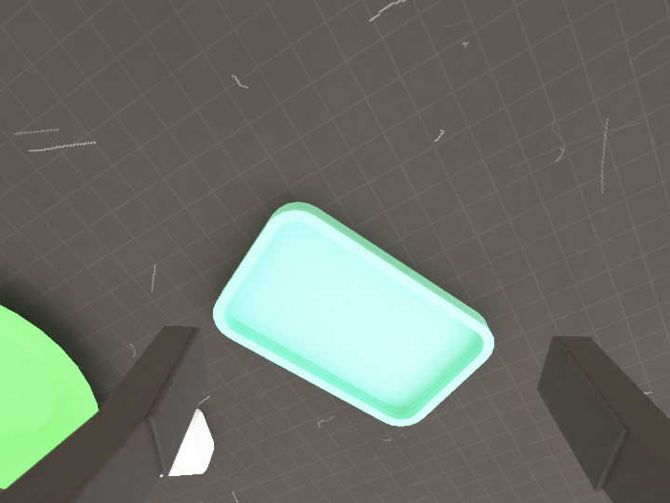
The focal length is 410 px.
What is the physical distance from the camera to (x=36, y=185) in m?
0.21

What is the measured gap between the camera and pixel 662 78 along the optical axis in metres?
0.18

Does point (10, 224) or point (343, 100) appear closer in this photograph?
point (343, 100)

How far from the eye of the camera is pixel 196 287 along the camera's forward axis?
236mm

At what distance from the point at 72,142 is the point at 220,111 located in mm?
77

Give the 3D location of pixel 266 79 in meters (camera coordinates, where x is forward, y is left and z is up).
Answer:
(0.188, 0.031, 0.078)

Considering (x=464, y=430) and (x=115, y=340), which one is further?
(x=464, y=430)

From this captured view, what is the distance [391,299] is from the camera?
0.23m

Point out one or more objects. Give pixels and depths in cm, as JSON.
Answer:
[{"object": "tray", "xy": [350, 318], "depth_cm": 23.8}]

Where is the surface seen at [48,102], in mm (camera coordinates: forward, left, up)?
(196, 136, 70)

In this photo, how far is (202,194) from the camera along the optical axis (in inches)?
8.36

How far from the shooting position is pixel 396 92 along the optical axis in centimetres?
18.9

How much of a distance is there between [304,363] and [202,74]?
165 millimetres

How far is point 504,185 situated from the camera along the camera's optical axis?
0.673 ft

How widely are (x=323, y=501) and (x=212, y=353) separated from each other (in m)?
0.15

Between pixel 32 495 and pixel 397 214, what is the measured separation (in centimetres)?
17.8

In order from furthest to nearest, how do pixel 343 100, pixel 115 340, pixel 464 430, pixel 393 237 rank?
pixel 464 430
pixel 115 340
pixel 393 237
pixel 343 100

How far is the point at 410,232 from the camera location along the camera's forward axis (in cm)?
21.7
